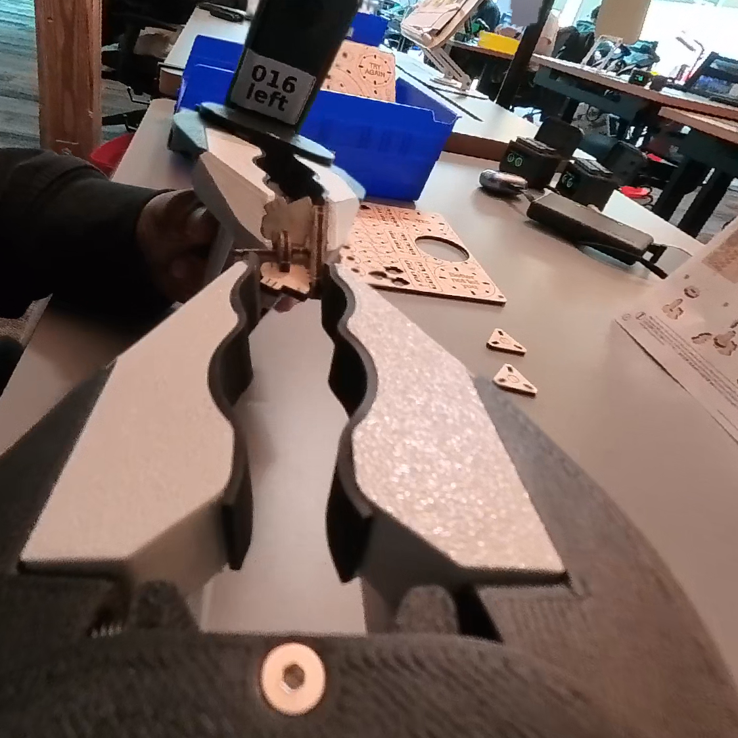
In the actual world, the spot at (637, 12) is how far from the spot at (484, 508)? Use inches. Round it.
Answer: Approximately 121 in
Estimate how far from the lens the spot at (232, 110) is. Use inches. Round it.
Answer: Approximately 10 in
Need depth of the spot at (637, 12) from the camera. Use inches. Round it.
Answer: Approximately 95 in
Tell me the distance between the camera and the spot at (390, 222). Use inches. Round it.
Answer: Approximately 21 in
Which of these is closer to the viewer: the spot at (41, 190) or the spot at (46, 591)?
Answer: The spot at (46, 591)
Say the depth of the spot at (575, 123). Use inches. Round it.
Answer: Approximately 134 in
